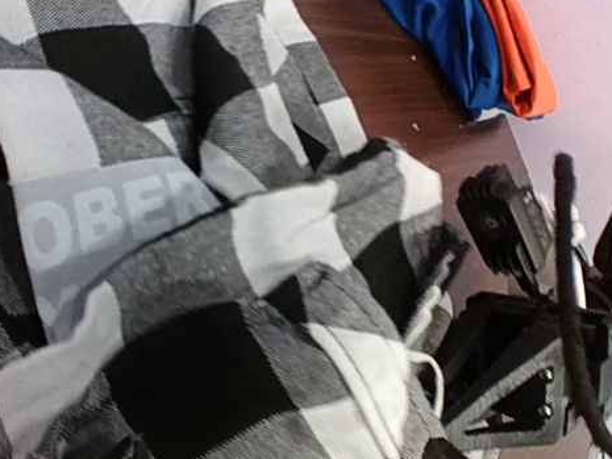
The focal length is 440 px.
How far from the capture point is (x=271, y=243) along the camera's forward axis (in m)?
0.129

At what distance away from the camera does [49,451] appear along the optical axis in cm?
8.1

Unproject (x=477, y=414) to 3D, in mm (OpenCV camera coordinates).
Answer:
(77, 82, 176)

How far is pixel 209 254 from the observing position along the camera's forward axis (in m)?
0.116

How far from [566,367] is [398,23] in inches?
12.29

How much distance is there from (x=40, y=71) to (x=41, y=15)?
0.094 feet

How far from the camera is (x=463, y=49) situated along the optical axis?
1.166 feet

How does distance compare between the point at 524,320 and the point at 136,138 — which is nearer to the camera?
the point at 136,138

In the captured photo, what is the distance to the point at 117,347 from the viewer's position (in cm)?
9.9

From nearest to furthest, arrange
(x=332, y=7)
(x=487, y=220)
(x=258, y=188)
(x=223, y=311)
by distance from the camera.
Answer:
1. (x=223, y=311)
2. (x=258, y=188)
3. (x=487, y=220)
4. (x=332, y=7)

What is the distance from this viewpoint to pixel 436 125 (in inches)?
13.67

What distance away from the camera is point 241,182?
0.138m

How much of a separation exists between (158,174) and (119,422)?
0.067 metres

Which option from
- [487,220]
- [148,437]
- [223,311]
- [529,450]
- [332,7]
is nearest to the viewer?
[148,437]

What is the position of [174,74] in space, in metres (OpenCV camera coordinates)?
(-0.047, -0.056, 0.148)

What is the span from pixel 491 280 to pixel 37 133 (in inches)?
13.48

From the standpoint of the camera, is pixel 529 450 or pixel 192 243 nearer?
pixel 192 243

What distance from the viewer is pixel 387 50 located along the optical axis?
1.063 feet

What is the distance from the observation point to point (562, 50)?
53.8 centimetres

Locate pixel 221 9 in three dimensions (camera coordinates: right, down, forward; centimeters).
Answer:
(-3.2, -8.7, 15.9)

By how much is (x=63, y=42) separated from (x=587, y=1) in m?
0.669

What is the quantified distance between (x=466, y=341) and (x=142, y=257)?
17.3 cm

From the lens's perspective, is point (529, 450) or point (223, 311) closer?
point (223, 311)
